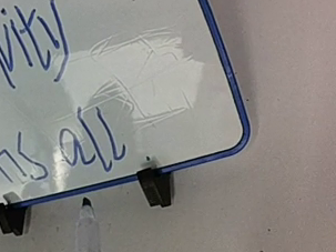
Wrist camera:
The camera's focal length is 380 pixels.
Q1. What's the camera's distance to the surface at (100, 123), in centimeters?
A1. approximately 29.9 cm

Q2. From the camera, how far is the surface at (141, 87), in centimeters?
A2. approximately 28.2 cm

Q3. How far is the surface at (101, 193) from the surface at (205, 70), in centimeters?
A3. approximately 15.7 cm

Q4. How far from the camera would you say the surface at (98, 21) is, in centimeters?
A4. approximately 26.6 cm

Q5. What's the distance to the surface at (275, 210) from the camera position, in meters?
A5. approximately 0.288 m

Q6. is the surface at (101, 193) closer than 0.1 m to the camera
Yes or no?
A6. no

